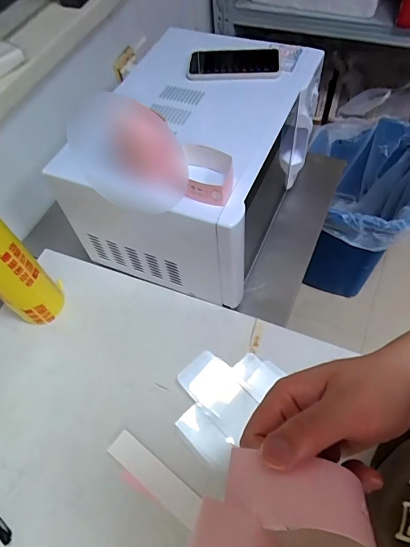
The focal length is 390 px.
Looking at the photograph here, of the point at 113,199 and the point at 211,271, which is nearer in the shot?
the point at 113,199

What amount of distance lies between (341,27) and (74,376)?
1292 mm

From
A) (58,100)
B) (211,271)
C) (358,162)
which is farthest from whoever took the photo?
(358,162)

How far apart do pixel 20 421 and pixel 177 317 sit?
313 mm

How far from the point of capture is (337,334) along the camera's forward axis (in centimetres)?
187.2

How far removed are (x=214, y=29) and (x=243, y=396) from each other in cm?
130.9

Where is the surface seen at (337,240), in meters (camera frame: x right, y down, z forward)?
(0.422, -0.104, 1.239)

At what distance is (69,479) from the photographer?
591 millimetres

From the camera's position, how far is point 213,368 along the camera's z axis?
0.645 metres

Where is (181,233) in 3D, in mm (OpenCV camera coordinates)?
(-36, -60, 591)

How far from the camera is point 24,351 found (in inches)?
27.88

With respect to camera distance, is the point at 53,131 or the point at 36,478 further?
the point at 53,131

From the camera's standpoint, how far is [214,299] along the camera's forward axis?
2.361 ft

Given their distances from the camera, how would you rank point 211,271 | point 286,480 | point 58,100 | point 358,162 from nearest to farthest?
point 286,480 < point 211,271 < point 58,100 < point 358,162

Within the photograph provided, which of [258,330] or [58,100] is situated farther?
[58,100]

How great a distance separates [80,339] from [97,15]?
76.5 cm

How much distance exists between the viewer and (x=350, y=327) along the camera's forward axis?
6.084 ft

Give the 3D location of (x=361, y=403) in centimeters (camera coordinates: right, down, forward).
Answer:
(9.4, 7.8, 23.4)

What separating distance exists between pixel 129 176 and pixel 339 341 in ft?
5.226

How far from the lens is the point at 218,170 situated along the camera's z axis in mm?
560

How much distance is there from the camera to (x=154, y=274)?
2.419 ft

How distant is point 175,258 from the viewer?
65.8 cm

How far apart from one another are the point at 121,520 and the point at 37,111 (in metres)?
0.804
